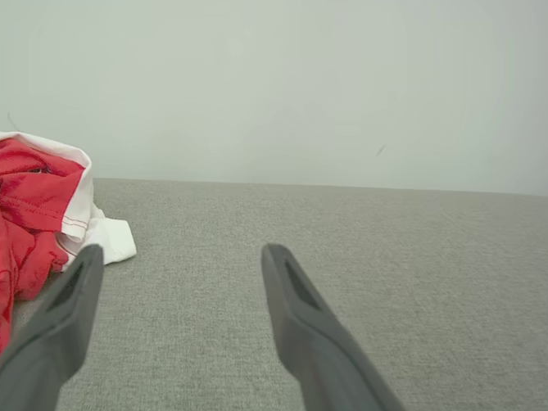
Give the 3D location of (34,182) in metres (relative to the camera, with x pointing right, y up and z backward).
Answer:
(-0.169, 0.017, -0.257)

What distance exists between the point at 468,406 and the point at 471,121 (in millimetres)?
528

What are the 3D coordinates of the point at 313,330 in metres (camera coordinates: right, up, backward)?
(0.007, -0.024, -0.081)

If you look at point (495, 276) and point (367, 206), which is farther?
point (367, 206)

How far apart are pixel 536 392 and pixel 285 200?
237mm

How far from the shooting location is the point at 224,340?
0.754 feet

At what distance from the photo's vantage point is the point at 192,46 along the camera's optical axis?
53.9 centimetres

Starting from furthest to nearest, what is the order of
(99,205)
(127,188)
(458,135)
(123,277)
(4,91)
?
(458,135) > (4,91) > (127,188) > (99,205) > (123,277)

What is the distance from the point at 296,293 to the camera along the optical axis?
91mm

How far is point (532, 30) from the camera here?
625 millimetres

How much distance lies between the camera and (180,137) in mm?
587

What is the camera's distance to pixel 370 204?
0.435 metres

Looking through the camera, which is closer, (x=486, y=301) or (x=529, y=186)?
(x=486, y=301)

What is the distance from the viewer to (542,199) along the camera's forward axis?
0.522 m

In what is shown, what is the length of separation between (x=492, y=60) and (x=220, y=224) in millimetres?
494

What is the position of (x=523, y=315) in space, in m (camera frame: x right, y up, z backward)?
(0.157, -0.071, -0.295)

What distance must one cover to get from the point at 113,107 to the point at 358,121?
35.7 cm

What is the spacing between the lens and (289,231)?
0.350m

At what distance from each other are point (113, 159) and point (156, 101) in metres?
0.110

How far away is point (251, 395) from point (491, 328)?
161 millimetres

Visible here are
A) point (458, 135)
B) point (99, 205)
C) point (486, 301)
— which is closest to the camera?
point (486, 301)

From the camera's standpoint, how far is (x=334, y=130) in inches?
24.84

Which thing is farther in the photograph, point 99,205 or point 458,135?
point 458,135
